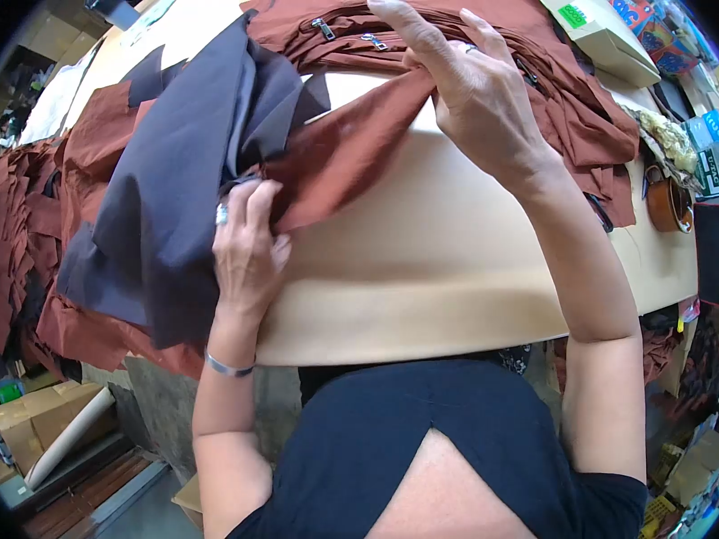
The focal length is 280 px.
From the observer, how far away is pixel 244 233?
0.20 metres

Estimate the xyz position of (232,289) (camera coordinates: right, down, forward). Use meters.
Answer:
(-0.110, 0.017, 0.221)

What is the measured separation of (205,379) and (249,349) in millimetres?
69

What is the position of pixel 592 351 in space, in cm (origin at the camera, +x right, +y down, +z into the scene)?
(21.1, 7.1, 17.4)

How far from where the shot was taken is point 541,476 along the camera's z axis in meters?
0.12

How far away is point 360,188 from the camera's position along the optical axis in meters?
0.20

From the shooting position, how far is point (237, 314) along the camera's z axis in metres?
0.23

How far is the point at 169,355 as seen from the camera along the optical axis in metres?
0.30

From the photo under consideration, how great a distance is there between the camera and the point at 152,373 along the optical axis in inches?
51.22

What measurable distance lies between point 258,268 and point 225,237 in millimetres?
39

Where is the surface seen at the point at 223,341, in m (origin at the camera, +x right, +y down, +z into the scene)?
(-0.127, 0.066, 0.229)

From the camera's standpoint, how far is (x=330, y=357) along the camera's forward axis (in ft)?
0.95

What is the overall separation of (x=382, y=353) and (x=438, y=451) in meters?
0.13

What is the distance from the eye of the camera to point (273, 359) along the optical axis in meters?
0.30

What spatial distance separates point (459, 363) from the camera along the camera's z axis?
0.896ft
